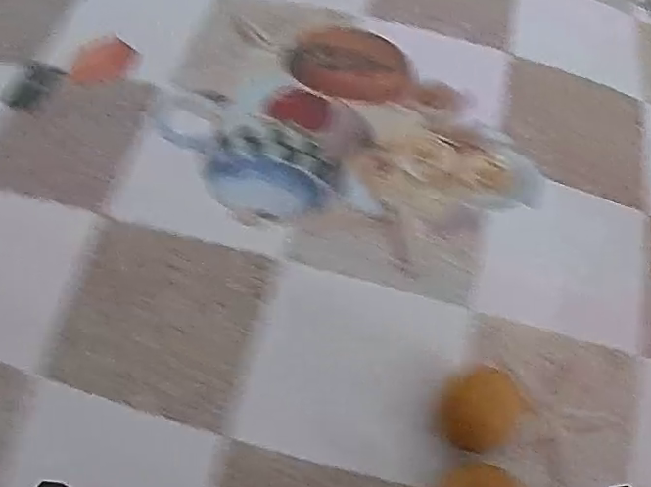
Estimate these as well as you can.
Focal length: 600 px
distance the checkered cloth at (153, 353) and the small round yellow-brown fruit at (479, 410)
About 101 mm.
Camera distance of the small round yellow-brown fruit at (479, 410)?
The small round yellow-brown fruit at (479, 410) sits about 164 mm away.
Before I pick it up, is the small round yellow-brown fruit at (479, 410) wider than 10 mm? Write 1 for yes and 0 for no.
1
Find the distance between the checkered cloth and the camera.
Approximately 185 mm.
